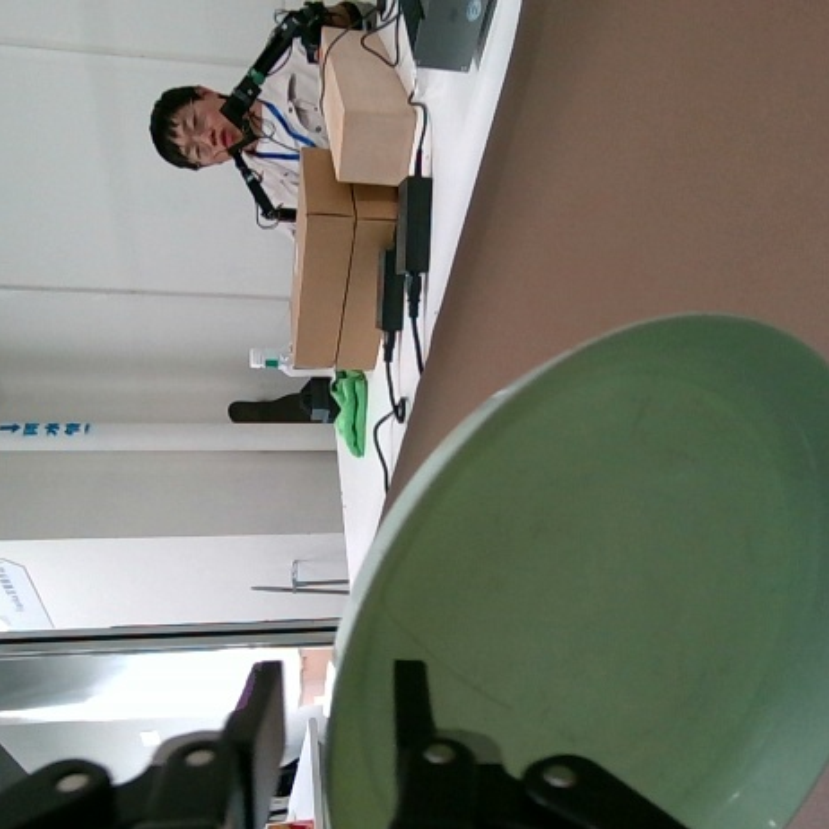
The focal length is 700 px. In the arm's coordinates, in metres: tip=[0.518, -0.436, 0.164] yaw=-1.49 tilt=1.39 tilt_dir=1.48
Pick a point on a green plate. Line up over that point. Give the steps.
Green plate: pixel (628, 569)
Spot straight below the gripper: (466, 691)
Offset right in the image ≈ -0.002 m
Offset up in the image ≈ 0.028 m
Image right, in the arm's axes = (cos(yaw), sin(yaw)) = (cos(-1.49), sin(-1.49)) = (0.081, -0.997)
Image up, in the arm's axes = (-sin(yaw), cos(yaw)) = (0.997, 0.081)
Move = offset right × image right + offset up × image up = -0.002 × (0.081, -0.997) + 0.028 × (0.997, 0.081) = (0.028, 0.004) m
Target = tip + move = (0.518, -0.436) + (0.028, 0.004) = (0.546, -0.432) m
Length of the move = √(0.028² + 0.004²) = 0.028 m
Already lined up (within 0.02 m)? 0.028 ≥ 0.02, so no
